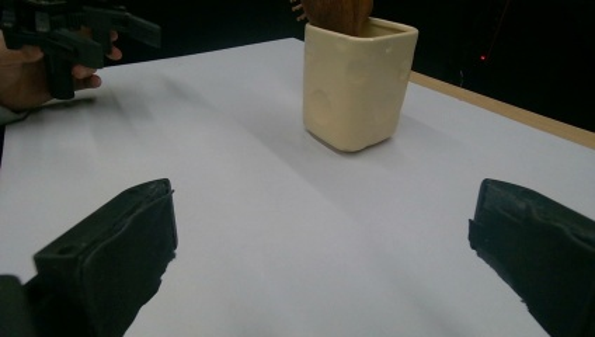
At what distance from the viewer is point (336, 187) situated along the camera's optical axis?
0.862 feet

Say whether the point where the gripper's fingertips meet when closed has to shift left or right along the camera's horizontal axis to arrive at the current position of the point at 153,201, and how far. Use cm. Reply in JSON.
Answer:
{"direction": "left", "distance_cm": 4.5}

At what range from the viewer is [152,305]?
17.4cm

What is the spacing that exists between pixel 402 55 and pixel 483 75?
6.243ft

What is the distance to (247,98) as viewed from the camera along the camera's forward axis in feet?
1.33

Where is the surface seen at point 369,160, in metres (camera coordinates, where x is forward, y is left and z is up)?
(0.295, -0.070, 0.007)

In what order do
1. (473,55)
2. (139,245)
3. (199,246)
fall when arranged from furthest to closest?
(473,55), (199,246), (139,245)

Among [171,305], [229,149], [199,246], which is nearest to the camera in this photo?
[171,305]

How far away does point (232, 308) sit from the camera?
0.17 m

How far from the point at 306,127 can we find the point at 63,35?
0.774 ft

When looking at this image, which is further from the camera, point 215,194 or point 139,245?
point 215,194

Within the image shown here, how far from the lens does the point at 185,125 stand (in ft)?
1.13

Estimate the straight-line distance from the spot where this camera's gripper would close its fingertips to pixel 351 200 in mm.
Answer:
143

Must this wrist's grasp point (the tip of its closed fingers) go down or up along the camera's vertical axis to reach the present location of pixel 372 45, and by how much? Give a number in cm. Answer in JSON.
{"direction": "up", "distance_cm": 10.3}

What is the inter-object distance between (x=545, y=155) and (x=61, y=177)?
465 mm

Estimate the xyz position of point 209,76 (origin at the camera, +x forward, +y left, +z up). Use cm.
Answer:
(47.3, 13.5, 14.2)

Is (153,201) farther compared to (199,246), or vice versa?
(199,246)

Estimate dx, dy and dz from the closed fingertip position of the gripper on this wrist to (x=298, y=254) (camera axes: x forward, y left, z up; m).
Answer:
(0.092, 0.008, -0.051)

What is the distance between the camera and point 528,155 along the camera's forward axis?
12.14 inches

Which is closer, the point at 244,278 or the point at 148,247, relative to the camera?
the point at 148,247

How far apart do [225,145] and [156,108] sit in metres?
0.13

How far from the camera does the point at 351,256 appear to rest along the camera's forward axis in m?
0.20

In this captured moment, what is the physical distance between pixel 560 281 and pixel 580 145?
1.202 ft

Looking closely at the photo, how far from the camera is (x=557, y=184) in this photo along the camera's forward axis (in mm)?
269

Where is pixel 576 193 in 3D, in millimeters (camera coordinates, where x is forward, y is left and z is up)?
(259, -239, -21)

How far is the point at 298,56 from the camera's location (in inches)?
22.07

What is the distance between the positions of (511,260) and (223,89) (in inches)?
16.32
